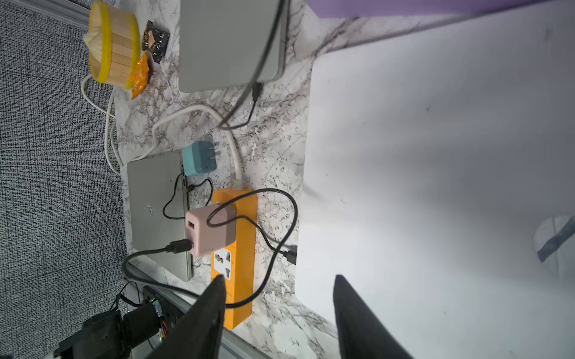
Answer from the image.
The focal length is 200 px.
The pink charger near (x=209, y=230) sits 7.9 inches from the camera.
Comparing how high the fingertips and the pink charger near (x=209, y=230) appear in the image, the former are lower.
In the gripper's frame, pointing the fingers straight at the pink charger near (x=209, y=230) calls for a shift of 2.8 inches left and 1.9 inches down.
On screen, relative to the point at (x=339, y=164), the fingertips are lower.
